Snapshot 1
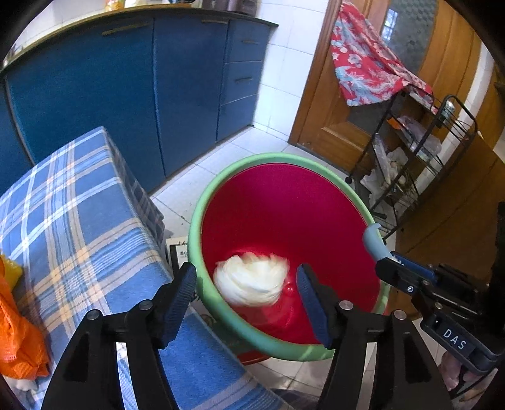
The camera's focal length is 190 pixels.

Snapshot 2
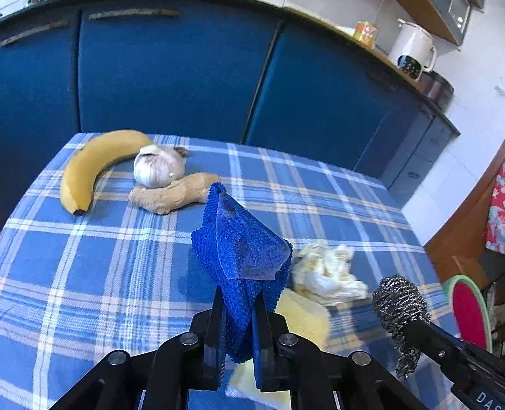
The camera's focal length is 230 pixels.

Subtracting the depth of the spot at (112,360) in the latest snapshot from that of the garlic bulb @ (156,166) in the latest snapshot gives six inches.
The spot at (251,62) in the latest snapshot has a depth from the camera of seventeen inches.
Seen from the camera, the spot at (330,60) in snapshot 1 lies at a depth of twenty-nine inches.
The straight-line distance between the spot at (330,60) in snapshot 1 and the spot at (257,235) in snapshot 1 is forty inches.
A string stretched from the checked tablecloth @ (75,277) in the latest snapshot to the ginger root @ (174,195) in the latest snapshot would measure five inches.
